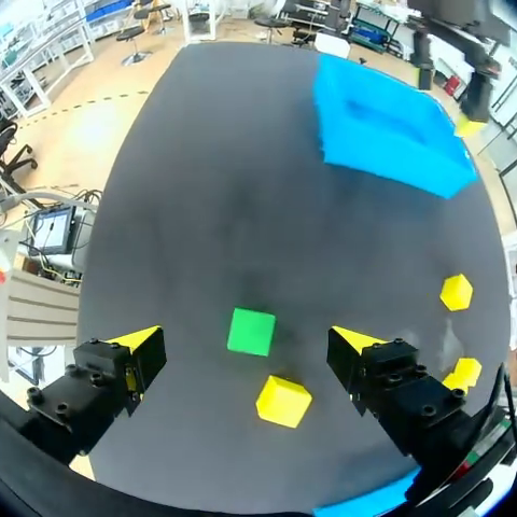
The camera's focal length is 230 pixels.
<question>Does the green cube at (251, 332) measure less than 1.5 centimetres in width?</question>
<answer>No</answer>
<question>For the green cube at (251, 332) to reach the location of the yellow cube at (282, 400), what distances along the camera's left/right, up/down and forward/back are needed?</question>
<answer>Right by 2.2 centimetres, then down by 5.0 centimetres, then back by 1.4 centimetres</answer>
